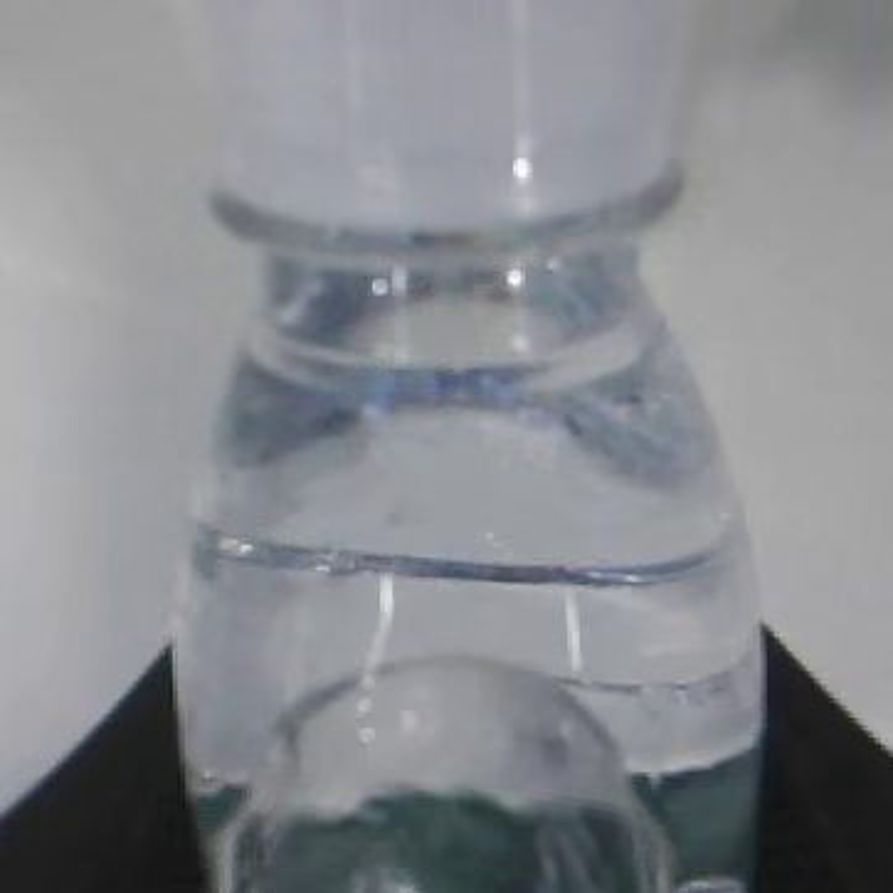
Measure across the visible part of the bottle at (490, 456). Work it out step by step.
Real size: about 8.0 cm
Opposite edges: (213, 456), (719, 456)
Apparent size = 719 - 213 = 506 px
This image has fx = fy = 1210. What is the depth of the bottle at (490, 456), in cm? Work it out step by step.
Distance from the camera = focal length * real size / apparent size = 1210 * 8.0 / 506 = 19.1 cm
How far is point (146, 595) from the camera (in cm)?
20.1
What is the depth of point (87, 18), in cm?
17.5
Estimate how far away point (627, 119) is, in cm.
17.6
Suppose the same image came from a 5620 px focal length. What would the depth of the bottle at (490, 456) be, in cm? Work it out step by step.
Distance from the camera = focal length * real size / apparent size = 5620 * 8.0 / 506 = 88.9 cm
